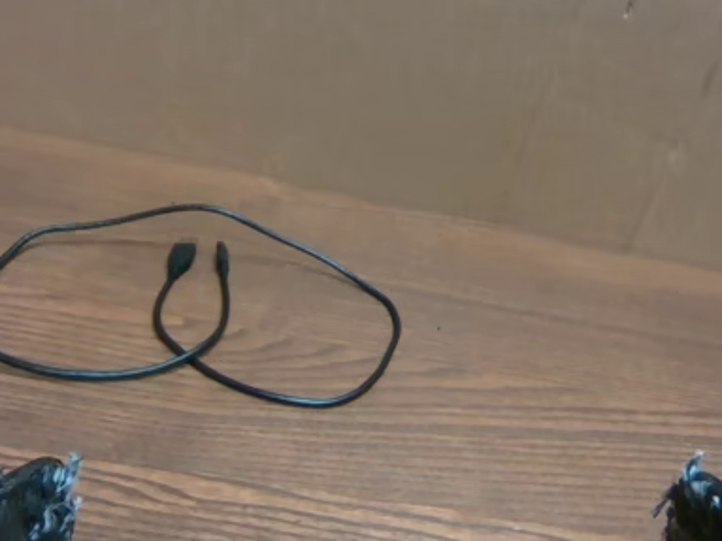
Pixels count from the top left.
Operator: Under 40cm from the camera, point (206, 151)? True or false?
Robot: False
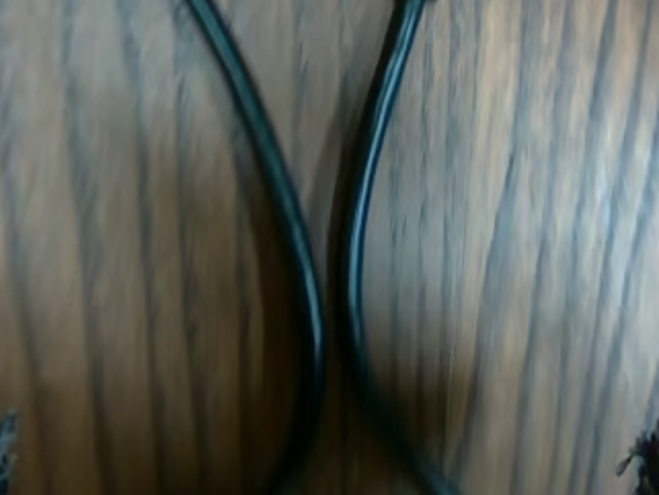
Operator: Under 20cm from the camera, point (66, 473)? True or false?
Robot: True
